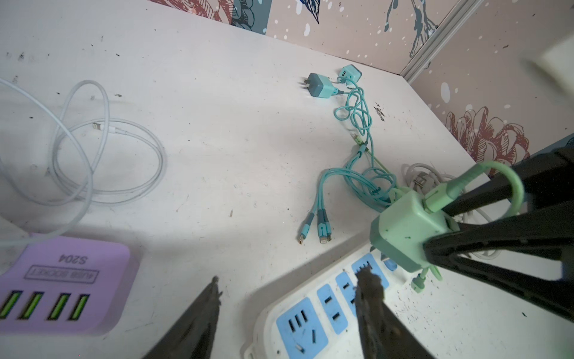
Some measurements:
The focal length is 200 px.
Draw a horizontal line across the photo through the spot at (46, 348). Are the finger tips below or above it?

In the photo, the finger tips are above the spot at (46, 348).

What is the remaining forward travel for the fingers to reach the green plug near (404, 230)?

Around 4.6cm forward.

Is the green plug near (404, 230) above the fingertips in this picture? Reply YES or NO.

YES.

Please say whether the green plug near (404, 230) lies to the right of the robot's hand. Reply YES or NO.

YES

